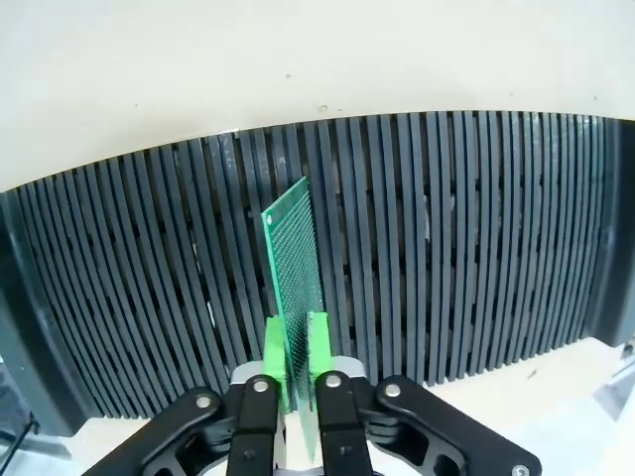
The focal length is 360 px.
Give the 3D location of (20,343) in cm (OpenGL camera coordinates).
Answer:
(-19.1, -6.3, -16.8)

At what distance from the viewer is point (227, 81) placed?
17.8cm

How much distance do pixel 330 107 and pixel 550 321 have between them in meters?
0.212

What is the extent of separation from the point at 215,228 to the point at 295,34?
0.114 metres

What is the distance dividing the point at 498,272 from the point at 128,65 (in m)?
0.255

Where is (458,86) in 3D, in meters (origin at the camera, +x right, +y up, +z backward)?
(0.083, 0.094, -0.188)

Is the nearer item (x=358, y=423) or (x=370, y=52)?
(x=358, y=423)

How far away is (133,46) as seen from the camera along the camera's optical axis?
16.4 cm

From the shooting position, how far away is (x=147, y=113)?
0.178m

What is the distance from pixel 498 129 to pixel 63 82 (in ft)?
0.857

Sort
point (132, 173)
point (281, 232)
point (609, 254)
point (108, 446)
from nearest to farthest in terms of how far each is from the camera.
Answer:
1. point (281, 232)
2. point (132, 173)
3. point (609, 254)
4. point (108, 446)

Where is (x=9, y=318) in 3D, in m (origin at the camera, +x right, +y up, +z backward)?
(-0.194, -0.046, -0.163)

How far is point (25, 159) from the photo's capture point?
17.5cm

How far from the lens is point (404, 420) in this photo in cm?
8.7

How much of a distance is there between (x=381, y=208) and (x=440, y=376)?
4.98 inches

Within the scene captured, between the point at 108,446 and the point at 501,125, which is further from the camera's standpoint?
the point at 108,446

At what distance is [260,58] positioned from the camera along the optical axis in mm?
175

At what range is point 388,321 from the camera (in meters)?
0.210

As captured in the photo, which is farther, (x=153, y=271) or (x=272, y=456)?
(x=153, y=271)

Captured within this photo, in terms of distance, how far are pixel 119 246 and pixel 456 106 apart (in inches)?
8.24

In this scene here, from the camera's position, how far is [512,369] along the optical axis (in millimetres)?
259

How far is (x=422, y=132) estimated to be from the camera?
0.584 ft

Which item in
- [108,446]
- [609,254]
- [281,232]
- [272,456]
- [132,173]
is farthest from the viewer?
[108,446]
